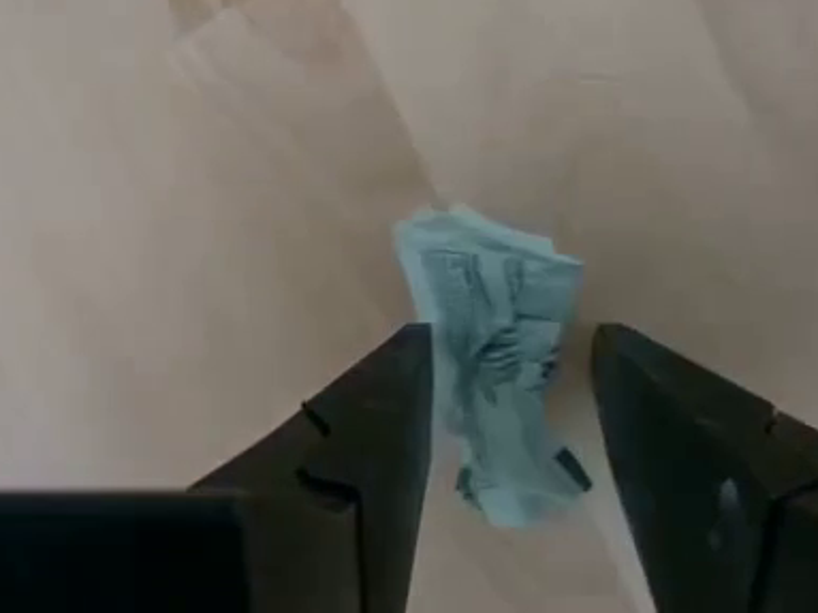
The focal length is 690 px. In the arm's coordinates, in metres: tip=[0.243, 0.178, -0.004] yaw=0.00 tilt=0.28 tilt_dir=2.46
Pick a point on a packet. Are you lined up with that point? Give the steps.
Packet: at (490, 357)
Spot straight below the gripper: (513, 351)
Gap right in the picture ≈ -0.003 m
Gap up in the picture ≈ -0.001 m
Picture right, in the arm's axes = (cos(yaw), sin(yaw)) = (cos(0.00), sin(0.00)) = (1.000, 0.000)
Picture up, in the arm's axes = (-sin(yaw), cos(yaw)) = (0.000, 1.000)
Move = gap right · picture right + gap up · picture up = -0.003 · (1.000, 0.000) + (-0.001) · (0.000, 1.000) = (-0.003, -0.001) m
New position = tip + move = (0.243, 0.178) + (-0.003, -0.001) = (0.240, 0.177) m
Length of the move = √((-0.003)² + (-0.001)²) = 0.003 m
Lined up (within 0.02 m)? 0.003 < 0.02, so yes
